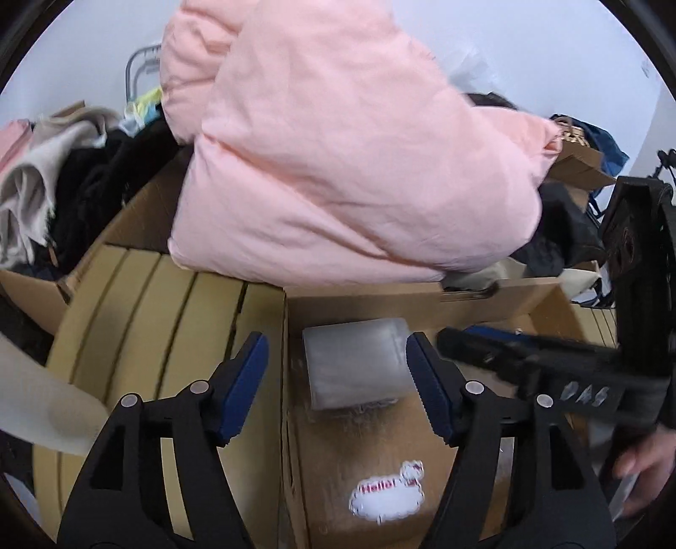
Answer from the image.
Input: The spot at pixel <259, 396> and the spot at pixel <120, 254>: how much farther off is the second one in centimeters?
Output: ~6.0 cm.
Input: depth of the spot at pixel <247, 226>
Report lengths in centimeters.
Output: ~17.9 cm.
Input: I want to know how far the spot at pixel <248, 401> is from the camera. Report lengths in centimeters.
Output: ~8.4 cm.
Input: Compute the norm of the vector from the spot at pixel <247, 226> to the spot at pixel <245, 193>. Report lengths in centimeters.
Output: ~2.4 cm.
Input: Work out which of the spot at pixel <300, 328> and the spot at pixel <382, 76> is closer to the camera.
Output: The spot at pixel <382, 76>.
Input: Give me the range from the camera to the spot at pixel <245, 193>. Report lengths in centimeters.
Output: ~16.7 cm.
